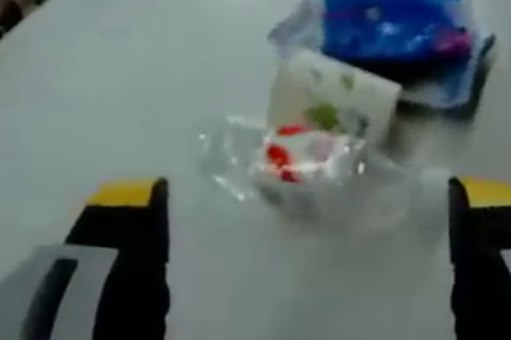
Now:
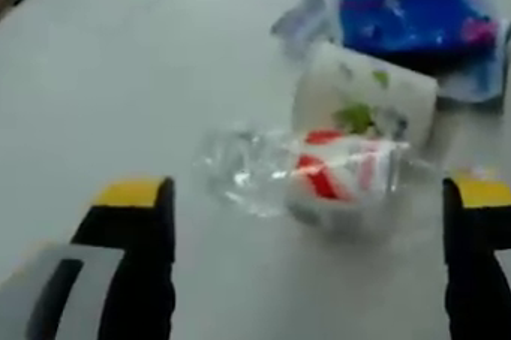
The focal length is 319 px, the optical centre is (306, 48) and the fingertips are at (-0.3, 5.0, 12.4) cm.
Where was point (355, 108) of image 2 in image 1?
[322, 108]
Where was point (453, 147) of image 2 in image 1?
[421, 148]
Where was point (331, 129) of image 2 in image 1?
[299, 125]
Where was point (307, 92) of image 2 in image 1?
[280, 92]
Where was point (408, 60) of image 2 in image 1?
[380, 67]
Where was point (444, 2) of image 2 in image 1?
[423, 14]
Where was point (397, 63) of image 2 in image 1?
[368, 69]
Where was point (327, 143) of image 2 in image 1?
[292, 135]
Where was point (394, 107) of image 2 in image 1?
[357, 108]
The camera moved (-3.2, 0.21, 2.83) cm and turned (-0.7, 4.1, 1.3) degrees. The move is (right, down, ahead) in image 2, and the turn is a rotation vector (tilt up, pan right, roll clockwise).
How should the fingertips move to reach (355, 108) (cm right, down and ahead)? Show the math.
In image 1: (322, 108)
Lens distortion: small
With the camera's turn undone = (322, 108) rotated by (0.7, -4.1, -1.3) degrees = (300, 104)
Disparity in x = 300 - 355 = -55 px
Pixels from centre = 300 - 306 = -6 px
Depth = (focal length * move right - pixels from centre * move ahead) / disparity = (319 * (-3.2) - (-6) * 2.83) / (-55) = (-1020.8 - (-16.98)) / (-55) = -1003.82 / (-55) = 18.3 cm
Right of the camera = (x - centre x) * depth / focal length = (355 - 306) * 18.3 / 319 = 2.8 cm
Down from the camera = (y - centre y) * depth / focal length = (108 - 48) * 18.3 / 319 = 3.4 cm
Offset = (right, down, depth) - fingertips = (2.8, 3.4, 18.3) - (-0.3, 5.0, 12.4) = (3.1, -1.6, 5.9) cm
Is that point where the fingertips would close? no
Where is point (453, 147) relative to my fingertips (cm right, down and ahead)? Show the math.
In image 1: (421, 148)
Lens distortion: too large to triangulate
Estimated depth ≈ 20.2 cm
Right of the camera ≈ 10.5 cm
Down from the camera ≈ 7.1 cm
Offset = (right, down, depth) - fingertips = (10.5, 7.1, 20.2) - (-0.3, 5.0, 12.4) = (10.8, 2.1, 7.8) cm
Is that point where the fingertips would close? no
